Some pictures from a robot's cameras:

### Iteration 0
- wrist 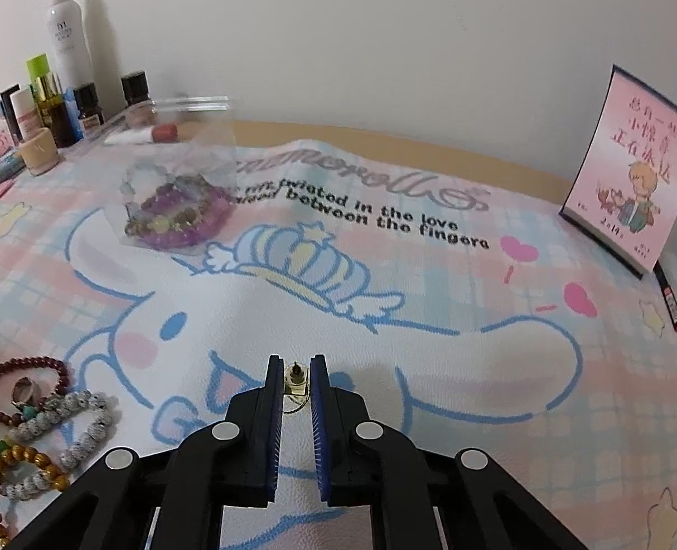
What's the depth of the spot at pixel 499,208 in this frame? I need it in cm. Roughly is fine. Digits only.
26

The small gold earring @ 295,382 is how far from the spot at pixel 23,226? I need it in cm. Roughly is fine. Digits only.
29

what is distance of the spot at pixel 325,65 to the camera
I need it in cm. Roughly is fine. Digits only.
33

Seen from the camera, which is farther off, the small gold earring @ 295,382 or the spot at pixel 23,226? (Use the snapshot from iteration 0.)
spot at pixel 23,226

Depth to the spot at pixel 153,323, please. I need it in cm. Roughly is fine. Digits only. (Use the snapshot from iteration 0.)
16


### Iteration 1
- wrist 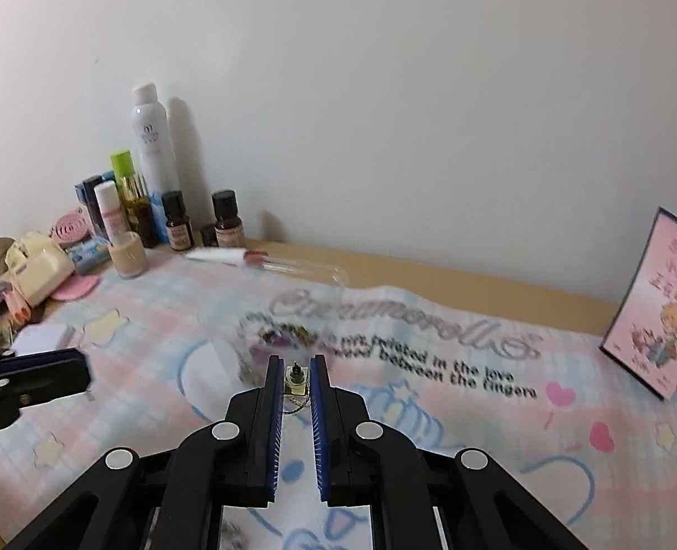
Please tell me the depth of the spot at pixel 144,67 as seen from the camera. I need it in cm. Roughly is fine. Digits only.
38

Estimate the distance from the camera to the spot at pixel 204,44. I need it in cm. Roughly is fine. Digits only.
35

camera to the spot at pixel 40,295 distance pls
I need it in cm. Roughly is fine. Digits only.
33


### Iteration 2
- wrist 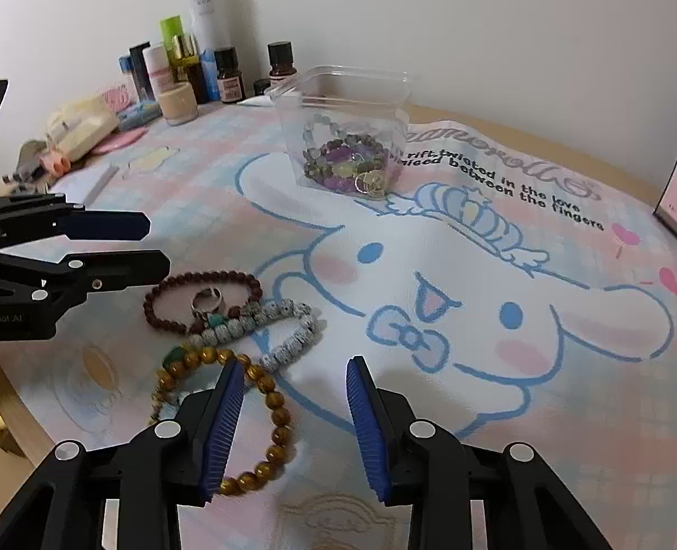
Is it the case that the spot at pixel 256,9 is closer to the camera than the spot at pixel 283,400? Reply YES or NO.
NO

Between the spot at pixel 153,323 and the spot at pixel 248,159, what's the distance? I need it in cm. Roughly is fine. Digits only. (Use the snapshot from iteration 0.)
19

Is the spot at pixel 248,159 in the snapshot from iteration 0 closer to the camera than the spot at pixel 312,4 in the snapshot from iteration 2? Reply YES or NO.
YES

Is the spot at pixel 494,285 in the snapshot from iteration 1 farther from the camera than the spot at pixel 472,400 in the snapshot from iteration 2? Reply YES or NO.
YES

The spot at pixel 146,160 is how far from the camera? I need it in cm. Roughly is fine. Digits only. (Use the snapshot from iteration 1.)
40

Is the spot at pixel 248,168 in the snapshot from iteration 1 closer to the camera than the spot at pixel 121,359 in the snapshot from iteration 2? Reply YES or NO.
NO

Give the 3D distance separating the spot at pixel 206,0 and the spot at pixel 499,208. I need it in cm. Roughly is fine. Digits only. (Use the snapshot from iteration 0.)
38

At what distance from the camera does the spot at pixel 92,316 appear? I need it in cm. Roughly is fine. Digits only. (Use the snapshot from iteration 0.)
16

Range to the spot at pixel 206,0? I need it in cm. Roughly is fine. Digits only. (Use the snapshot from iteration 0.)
28

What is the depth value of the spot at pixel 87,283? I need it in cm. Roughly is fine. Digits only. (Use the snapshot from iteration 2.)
12

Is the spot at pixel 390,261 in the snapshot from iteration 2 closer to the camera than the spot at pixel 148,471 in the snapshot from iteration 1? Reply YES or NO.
NO

